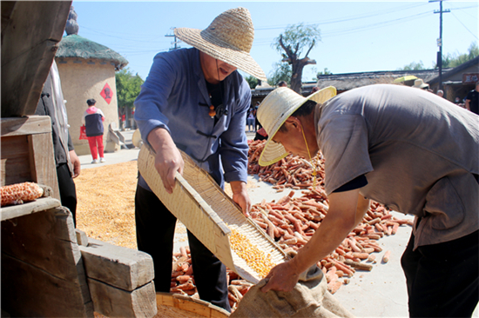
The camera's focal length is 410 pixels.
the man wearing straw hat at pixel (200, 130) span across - 0.52 meters
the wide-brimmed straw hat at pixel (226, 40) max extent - 0.46 meters
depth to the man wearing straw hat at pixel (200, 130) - 1.94 meters
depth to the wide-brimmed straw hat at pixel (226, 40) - 1.86 meters
